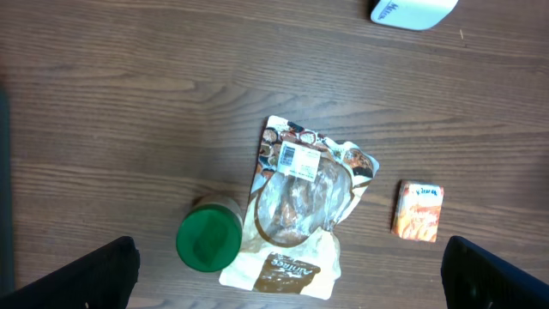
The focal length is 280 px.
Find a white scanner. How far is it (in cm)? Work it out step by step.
Position in the image: (408, 14)
Endpoints: (371, 15), (446, 15)
Apparent size = 446 - 371 = 75 px
Actual size ~ 8.9 cm
Depth = focal length * actual size / apparent size = 280 * 8.9 / 75 = 33.2 cm
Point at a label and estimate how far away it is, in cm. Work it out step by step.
Position in the image: (300, 158)
Endpoints: (279, 155), (317, 166)
Apparent size = sqrt((317 - 279)**2 + (166 - 155)**2) = 40 px
Actual size ~ 4.8 cm
Depth = focal length * actual size / apparent size = 280 * 4.8 / 40 = 33.6 cm
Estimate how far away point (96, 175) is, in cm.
34.6
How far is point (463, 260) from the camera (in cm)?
7.0
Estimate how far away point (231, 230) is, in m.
0.28
